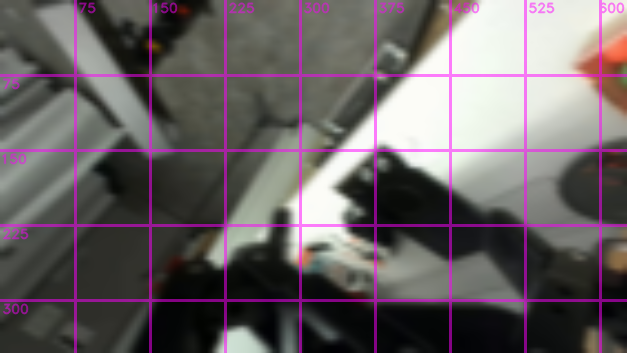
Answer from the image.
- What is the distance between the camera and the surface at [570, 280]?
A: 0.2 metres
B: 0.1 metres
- B
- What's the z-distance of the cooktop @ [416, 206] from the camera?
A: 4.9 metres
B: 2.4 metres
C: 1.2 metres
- C
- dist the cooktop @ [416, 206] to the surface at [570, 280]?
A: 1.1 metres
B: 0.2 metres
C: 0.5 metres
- A
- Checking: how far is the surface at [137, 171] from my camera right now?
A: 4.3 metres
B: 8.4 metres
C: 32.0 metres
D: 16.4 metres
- A
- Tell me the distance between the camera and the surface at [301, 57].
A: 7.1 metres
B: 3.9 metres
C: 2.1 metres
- C
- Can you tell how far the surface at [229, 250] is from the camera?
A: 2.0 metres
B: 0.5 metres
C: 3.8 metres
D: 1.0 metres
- A
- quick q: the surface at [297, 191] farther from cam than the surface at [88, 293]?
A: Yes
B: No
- B
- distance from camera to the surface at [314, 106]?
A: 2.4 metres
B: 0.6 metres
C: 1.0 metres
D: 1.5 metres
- A
